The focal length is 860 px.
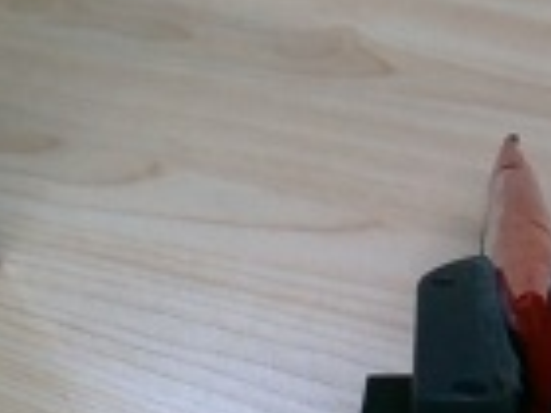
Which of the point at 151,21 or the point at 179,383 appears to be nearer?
the point at 179,383

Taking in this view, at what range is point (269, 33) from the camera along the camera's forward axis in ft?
0.96

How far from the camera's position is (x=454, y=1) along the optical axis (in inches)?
11.57

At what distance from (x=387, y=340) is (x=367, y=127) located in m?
0.08

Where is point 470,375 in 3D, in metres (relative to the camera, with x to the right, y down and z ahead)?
(0.018, 0.016, 0.078)

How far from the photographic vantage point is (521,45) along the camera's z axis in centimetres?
27.5

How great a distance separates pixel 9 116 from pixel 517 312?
21.3cm

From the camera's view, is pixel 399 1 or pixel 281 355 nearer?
pixel 281 355

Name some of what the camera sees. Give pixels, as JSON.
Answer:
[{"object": "red packet", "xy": [521, 222]}]

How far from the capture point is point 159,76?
0.925 ft

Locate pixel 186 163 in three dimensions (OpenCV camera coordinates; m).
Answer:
(-0.023, -0.011, 0.253)

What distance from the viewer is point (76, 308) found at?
8.75 inches

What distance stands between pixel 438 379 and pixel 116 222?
17.3 cm

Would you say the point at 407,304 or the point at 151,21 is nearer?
the point at 407,304

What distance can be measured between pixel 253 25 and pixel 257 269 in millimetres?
104

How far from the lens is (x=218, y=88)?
0.902 ft

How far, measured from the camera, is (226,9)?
304 mm

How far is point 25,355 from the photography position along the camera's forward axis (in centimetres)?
21.4
